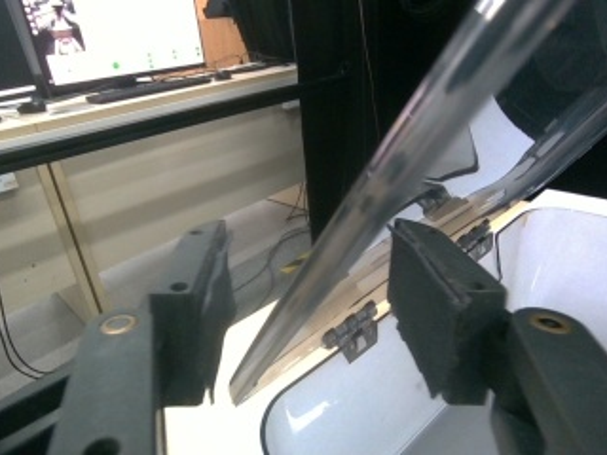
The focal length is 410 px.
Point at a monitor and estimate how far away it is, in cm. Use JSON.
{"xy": [103, 42], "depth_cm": 140.8}
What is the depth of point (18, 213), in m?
1.10
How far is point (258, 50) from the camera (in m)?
1.93
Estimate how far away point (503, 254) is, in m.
0.24
